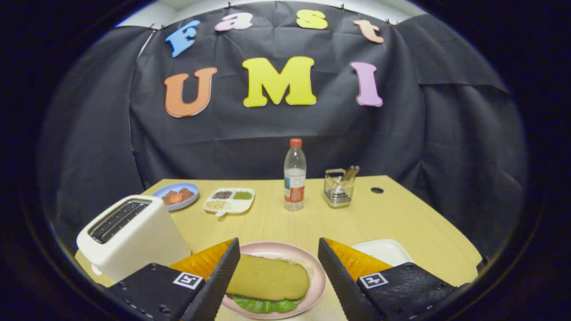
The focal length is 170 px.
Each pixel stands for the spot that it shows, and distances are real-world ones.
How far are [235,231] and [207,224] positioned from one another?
9.4cm

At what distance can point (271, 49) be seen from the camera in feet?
2.215

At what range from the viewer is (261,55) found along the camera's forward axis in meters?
0.685

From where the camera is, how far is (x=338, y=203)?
47.6 cm

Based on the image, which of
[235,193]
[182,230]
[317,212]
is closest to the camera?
[182,230]

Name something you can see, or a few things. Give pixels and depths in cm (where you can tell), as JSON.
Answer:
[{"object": "white tray", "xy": [388, 249], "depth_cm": 26.0}, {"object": "tabletop", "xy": [376, 190], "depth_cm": 57.2}, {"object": "wire mesh holder", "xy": [338, 189]}, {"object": "clear water bottle", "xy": [295, 176]}, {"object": "white divided dish", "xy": [229, 200], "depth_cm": 50.8}, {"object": "leafy greens", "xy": [265, 304]}]

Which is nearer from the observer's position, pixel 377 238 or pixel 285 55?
pixel 377 238

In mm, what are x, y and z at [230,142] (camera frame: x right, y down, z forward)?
(-277, -104, 793)

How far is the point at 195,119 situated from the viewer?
74.3 cm

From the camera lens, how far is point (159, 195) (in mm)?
503

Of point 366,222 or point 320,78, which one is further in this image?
point 320,78

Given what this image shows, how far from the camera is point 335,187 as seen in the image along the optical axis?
47.0 cm

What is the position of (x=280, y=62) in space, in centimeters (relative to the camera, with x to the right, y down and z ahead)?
(-2.5, -58.2, 70.3)

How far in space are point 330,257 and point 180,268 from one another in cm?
11.0

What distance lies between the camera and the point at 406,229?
32.0 centimetres

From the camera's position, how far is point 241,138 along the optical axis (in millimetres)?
793

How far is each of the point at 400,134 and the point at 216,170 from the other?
1050 millimetres

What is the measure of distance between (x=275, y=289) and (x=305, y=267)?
3.36 inches
